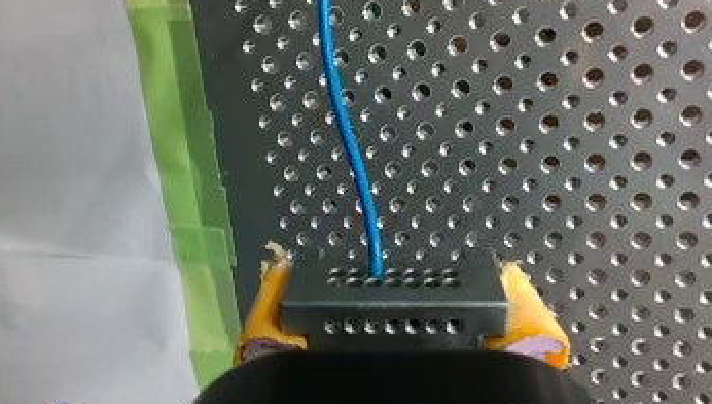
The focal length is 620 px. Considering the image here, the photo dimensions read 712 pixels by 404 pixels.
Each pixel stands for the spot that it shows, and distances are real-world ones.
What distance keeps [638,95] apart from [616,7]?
0.040 meters

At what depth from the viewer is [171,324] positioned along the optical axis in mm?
423

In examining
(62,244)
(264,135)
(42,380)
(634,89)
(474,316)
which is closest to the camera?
(474,316)

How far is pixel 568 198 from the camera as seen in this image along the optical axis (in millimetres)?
299

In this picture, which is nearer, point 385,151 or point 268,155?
point 385,151

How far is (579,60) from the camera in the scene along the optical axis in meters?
0.275

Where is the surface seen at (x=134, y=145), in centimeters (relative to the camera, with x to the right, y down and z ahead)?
(-13.3, -3.4, 38.0)

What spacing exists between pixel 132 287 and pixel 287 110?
7.12 inches

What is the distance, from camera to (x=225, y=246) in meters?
0.382

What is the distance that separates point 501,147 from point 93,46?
240 millimetres

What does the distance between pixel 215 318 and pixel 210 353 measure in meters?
0.029

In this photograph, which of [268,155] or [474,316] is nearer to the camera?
[474,316]

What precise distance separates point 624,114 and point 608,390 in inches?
5.97

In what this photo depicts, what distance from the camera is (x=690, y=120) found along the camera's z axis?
27.1 cm

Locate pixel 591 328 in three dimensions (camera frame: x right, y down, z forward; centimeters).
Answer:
(12.3, 6.6, 32.0)

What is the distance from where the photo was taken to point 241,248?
378 millimetres

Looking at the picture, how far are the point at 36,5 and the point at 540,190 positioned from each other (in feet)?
1.006

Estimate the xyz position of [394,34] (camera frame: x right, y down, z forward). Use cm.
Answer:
(1.9, -8.2, 30.2)

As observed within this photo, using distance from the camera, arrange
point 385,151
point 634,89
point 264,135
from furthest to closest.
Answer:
1. point 264,135
2. point 385,151
3. point 634,89

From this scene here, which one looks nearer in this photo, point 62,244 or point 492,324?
point 492,324

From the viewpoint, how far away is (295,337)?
111mm

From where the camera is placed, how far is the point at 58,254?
0.448 m

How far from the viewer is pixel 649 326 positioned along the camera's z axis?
12.17 inches
